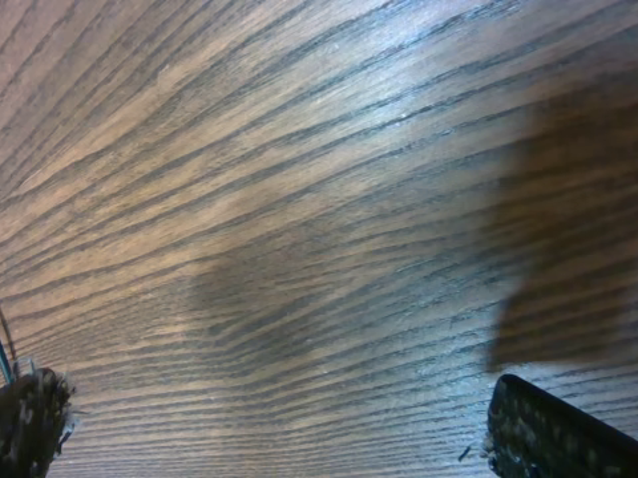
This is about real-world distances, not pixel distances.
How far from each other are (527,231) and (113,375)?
6.07 inches

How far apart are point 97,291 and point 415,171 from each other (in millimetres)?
120

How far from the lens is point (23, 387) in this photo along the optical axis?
7.7 cm

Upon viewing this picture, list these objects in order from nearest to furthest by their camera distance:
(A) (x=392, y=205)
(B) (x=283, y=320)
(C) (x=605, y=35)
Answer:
(C) (x=605, y=35) < (A) (x=392, y=205) < (B) (x=283, y=320)

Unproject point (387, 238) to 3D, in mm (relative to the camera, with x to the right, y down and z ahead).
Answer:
(17, 0, 108)

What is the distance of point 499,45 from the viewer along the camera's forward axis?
0.287ft

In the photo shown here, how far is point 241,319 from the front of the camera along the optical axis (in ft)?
0.436

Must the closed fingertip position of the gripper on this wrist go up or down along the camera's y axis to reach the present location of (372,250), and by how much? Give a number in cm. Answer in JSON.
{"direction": "up", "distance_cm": 3.2}

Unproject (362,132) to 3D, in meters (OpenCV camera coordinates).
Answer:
(0.010, -0.025, 0.102)

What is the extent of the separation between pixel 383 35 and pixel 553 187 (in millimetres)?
48

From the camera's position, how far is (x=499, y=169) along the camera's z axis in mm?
95

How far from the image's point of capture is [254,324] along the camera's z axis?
0.432ft

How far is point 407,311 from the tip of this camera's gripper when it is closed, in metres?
0.039

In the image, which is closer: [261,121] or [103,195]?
[261,121]

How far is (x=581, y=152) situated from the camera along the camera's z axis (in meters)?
0.089

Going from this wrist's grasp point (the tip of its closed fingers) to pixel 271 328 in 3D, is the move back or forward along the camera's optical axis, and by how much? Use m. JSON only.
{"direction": "forward", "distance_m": 0.036}

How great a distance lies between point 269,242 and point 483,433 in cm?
7.7

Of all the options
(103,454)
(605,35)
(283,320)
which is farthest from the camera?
(103,454)

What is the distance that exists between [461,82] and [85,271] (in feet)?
0.447

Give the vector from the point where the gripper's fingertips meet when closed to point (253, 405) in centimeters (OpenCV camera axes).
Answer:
(-1.4, 2.2, 4.9)

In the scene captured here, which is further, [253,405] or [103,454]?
[103,454]

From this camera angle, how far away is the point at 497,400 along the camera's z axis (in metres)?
0.097

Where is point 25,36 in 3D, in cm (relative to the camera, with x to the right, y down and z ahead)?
(-9.1, -6.3, 12.5)

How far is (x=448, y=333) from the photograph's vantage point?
111 millimetres

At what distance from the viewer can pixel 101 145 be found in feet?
0.423

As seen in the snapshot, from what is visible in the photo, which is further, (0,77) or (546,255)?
(0,77)
